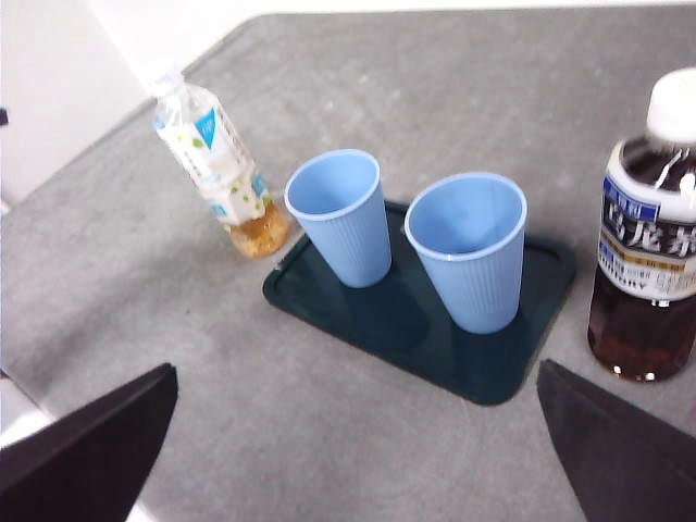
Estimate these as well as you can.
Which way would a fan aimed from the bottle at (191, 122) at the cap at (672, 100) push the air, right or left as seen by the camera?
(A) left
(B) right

(B) right

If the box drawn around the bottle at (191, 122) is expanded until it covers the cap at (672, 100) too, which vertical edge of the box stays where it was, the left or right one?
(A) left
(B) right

(A) left

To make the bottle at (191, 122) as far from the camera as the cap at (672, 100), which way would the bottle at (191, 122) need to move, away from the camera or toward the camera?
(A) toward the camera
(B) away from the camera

(A) toward the camera

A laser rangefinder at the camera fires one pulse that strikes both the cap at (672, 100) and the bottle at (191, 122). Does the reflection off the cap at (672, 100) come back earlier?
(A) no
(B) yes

(B) yes

